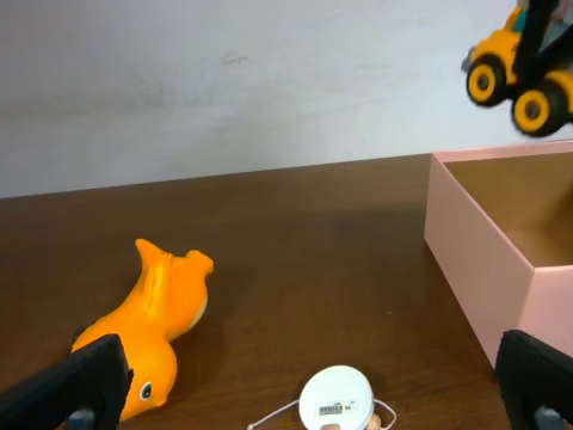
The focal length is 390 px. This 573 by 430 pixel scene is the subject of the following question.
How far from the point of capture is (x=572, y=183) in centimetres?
37.8

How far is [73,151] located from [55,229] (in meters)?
0.140

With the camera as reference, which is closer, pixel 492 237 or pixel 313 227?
pixel 492 237

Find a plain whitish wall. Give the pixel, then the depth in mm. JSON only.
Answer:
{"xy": [173, 84], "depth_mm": 561}

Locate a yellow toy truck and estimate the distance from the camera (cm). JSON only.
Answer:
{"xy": [554, 69], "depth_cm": 20.3}

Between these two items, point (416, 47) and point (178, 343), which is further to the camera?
point (416, 47)

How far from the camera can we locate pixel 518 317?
23.0 centimetres

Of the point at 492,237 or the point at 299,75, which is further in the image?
the point at 299,75

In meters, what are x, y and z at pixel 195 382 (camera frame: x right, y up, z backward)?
(-0.067, -0.125, -0.294)

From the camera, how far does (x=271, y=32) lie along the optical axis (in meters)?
0.532

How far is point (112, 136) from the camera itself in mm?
594

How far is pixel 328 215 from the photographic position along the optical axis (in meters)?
0.486

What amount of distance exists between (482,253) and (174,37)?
474mm

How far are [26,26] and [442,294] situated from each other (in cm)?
59.9

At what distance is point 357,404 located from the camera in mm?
245

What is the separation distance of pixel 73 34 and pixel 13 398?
583 mm

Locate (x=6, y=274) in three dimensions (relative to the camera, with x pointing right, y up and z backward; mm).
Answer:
(-307, -65, -449)

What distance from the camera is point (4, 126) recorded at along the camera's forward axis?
58.2 cm

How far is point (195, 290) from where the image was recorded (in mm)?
319
